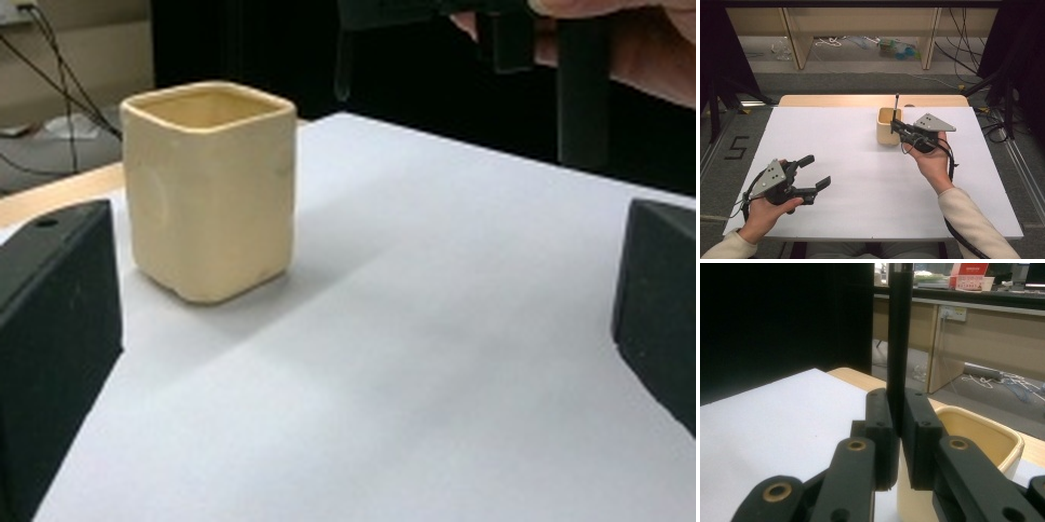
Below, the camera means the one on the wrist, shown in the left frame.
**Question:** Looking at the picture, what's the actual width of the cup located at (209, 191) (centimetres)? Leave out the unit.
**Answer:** 9.5

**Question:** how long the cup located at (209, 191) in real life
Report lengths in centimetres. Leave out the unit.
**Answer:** 13.7

